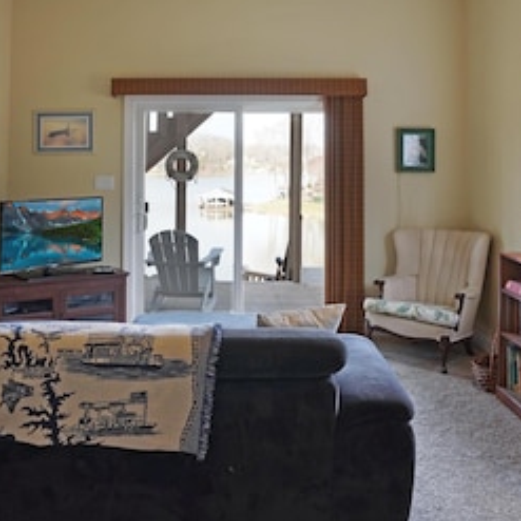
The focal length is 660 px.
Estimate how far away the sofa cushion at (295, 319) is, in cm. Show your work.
Edge pixels: (257, 317), (343, 317)
Physical size: about 36.1 cm
Size in the image = 343 - 257 = 86 px
Distance from the camera = focal length * physical size / size in the image = 660 * 36.1 / 86 = 277.0 cm
